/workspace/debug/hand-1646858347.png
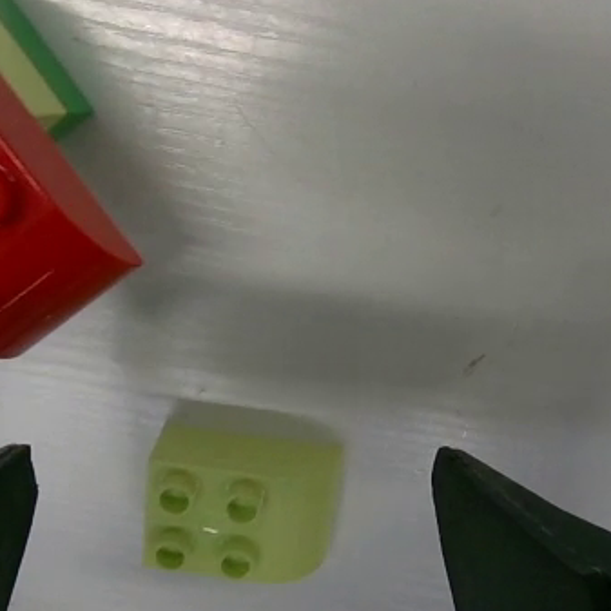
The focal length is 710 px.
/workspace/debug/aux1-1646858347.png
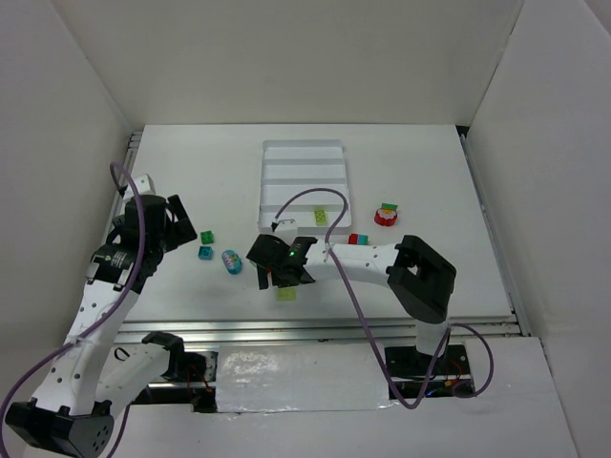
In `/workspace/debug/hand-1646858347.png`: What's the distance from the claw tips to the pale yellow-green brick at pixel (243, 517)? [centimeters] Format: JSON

{"answer_cm": 2.5}

